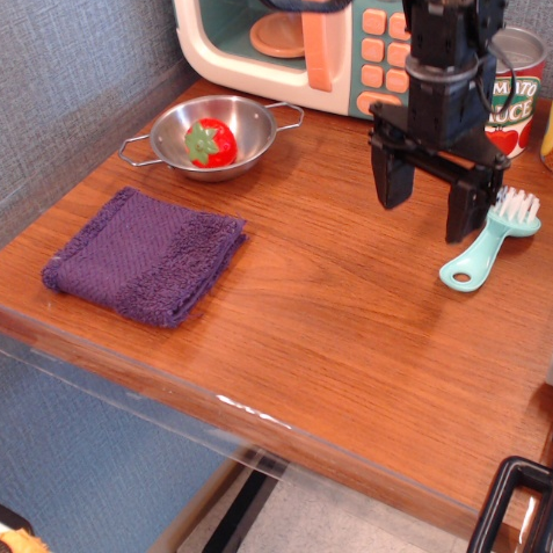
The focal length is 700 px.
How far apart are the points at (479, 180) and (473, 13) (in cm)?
9.1
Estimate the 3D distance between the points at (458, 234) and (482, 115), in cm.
7.3
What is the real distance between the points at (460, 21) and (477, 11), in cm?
1.0
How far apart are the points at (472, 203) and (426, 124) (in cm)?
5.3
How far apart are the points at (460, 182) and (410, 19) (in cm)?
9.5
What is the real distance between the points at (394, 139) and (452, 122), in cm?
5.4
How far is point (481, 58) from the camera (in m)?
0.399
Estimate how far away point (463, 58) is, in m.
0.383
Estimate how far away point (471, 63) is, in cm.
39.0
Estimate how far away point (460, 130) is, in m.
0.416
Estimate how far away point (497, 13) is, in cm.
38.4
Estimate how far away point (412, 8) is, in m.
0.384
